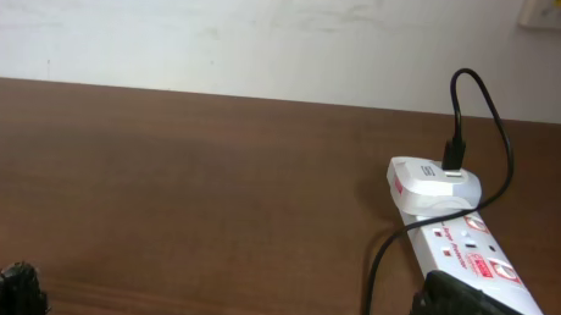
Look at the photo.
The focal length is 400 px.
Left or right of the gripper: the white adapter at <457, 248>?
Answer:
Right.
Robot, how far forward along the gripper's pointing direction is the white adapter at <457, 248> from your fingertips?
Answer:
17.9 centimeters.
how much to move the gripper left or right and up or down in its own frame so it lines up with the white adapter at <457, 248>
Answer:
Right 17.8 centimeters, down 13.6 centimeters.
